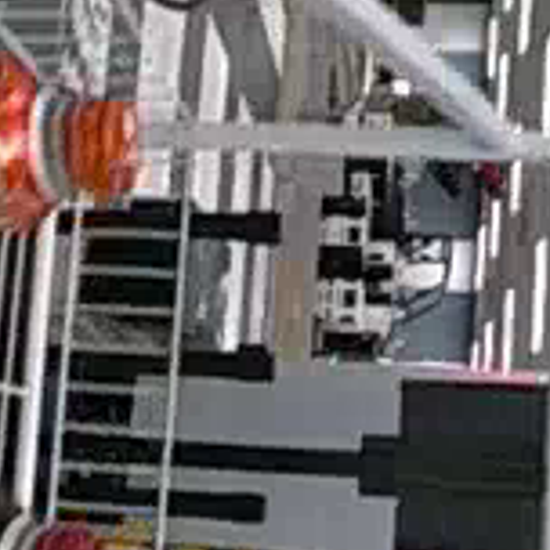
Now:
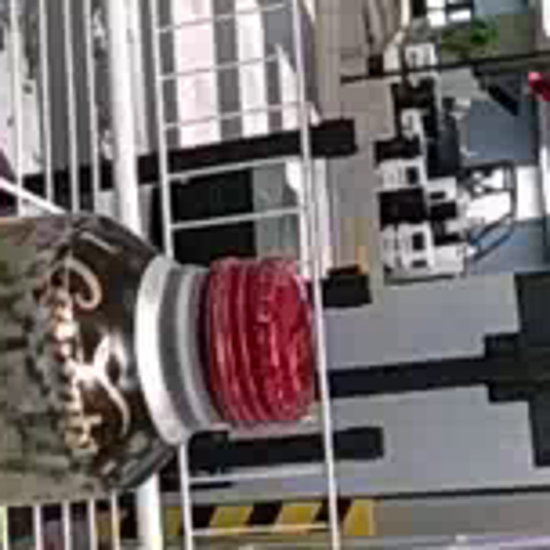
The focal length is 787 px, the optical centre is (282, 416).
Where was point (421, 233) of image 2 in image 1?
[354, 290]
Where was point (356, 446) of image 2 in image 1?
[237, 510]
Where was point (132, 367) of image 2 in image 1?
out of view
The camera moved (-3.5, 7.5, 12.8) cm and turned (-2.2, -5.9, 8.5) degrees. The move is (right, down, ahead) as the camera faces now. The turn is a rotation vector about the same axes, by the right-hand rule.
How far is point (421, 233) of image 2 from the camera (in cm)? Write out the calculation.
Same point in image 1: (354, 290)
Lens distortion: small
Corrected for the turn = (354, 290) rotated by (2.2, 5.9, -8.5) degrees = (415, 241)
Shift in y = 241 - 233 = 8 px, too small to triangulate
Depth by eye ≈ 867.1 cm
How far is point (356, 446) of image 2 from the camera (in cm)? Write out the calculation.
Same point in image 1: (237, 510)
Lens distortion: small
Corrected for the turn = (237, 510) rotated by (2.2, 5.9, -8.5) degrees = (330, 479)
Shift in y = 479 - 446 = 33 px
Pixels from centre = 479 - 416 = 63 px
Depth = (focal length · move down - pixels from centre · move ahead) / shift = (787 · 7.5 - 63 · 12.8) / 33 = (5902.5 - 806.4) / 33 = 5096.1 / 33 = 154.4 cm
